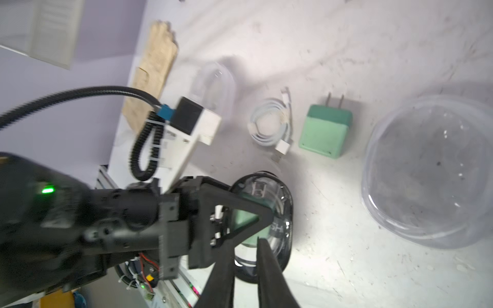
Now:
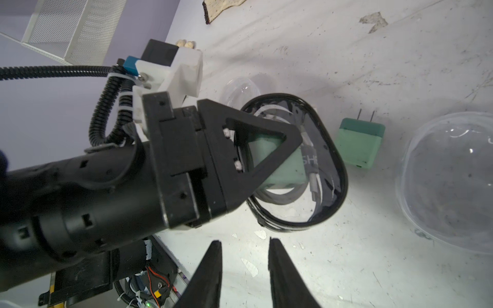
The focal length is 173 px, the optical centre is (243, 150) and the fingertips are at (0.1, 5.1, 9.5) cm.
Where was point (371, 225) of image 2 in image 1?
[338, 216]
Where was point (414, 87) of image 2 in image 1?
[389, 65]
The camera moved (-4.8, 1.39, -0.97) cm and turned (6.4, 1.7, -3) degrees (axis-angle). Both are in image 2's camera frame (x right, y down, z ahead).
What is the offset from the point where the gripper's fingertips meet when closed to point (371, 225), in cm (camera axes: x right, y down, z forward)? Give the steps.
Same point in image 1: (338, 216)
Lens distortion: small
Without the rotation = (338, 216) rotated by (-6.4, -1.7, 3) degrees = (332, 243)
Parallax in x = 332 − 371 = -39 px
Pixels from centre = 332 − 243 = 89 px
Depth = (focal length × move right − pixels from centre × move ahead) / parallax = (173 × (-4.8) − 89 × (-0.97)) / (-39) = (-830.4 − (-86.33)) / (-39) = -744.07 / (-39) = 19.1 cm
Right of the camera ≈ 14.2 cm
Down from the camera ≈ 7.8 cm
Offset = (right, down, depth) − fingertips = (14.2, 7.8, 19.1) − (0.1, 5.1, 9.5) = (14.1, 2.7, 9.6) cm
Would the fingertips close on that exact spot? no
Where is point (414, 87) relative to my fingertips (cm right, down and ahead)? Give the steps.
Same point in image 1: (389, 65)
Lens distortion: small
Without the rotation = (389, 65) rotated by (-6.4, -1.7, 3) degrees = (378, 96)
Parallax in x = 378 − 414 = -36 px
Pixels from centre = 378 − 243 = 135 px
Depth = (focal length × move right − pixels from centre × move ahead) / parallax = (173 × (-4.8) − 135 × (-0.97)) / (-36) = (-830.4 − (-130.95)) / (-36) = -699.45 / (-36) = 19.4 cm
Right of the camera ≈ 19.3 cm
Down from the camera ≈ -6.5 cm
Offset = (right, down, depth) − fingertips = (19.3, -6.5, 19.4) − (0.1, 5.1, 9.5) = (19.2, -11.6, 9.9) cm
Would the fingertips close on that exact spot? no
